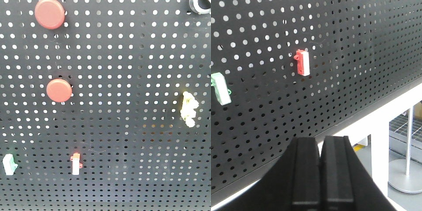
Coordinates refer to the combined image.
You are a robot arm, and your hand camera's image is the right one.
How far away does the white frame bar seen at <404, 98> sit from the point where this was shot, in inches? 22.0 inches
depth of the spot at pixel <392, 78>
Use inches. 20.5 inches
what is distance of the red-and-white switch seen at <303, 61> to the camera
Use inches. 12.8 inches
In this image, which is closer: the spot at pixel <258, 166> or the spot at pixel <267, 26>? the spot at pixel <267, 26>
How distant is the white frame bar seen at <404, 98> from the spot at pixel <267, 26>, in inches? 16.1 inches
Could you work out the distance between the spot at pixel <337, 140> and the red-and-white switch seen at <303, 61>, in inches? 9.5 inches
